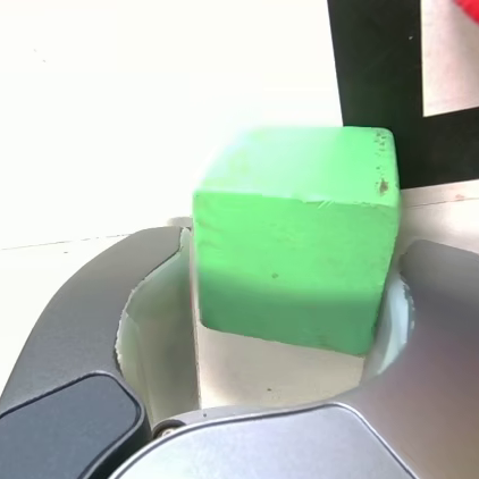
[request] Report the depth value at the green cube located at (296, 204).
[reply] 3.4 inches
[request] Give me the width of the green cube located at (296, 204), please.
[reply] 1.6 inches
